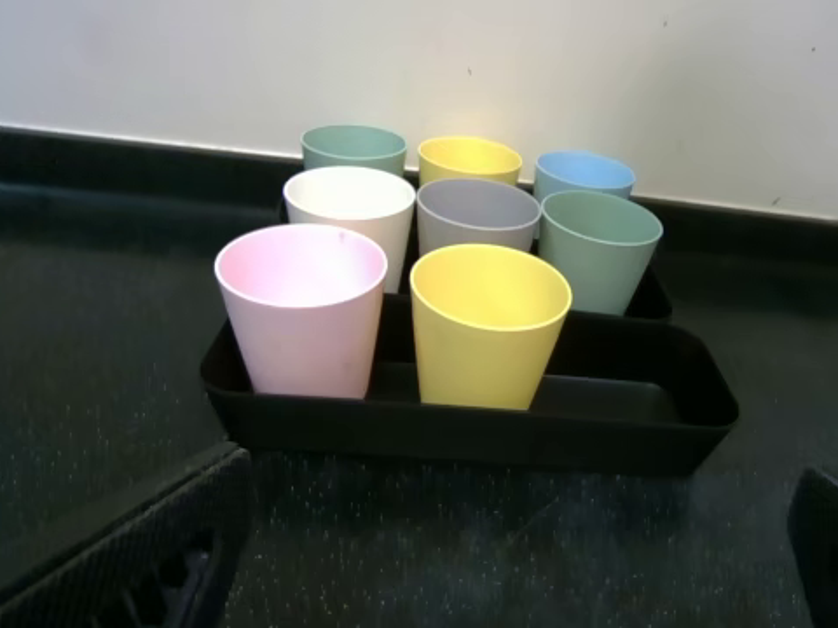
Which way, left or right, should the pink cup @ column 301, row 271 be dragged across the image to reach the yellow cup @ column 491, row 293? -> right
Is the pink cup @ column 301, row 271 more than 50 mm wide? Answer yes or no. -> yes
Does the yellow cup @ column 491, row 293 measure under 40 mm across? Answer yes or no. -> no
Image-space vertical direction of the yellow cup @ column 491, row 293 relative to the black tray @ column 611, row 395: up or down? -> up
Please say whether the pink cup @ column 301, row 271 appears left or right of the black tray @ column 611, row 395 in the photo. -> left
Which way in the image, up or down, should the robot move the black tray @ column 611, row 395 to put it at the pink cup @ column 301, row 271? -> up
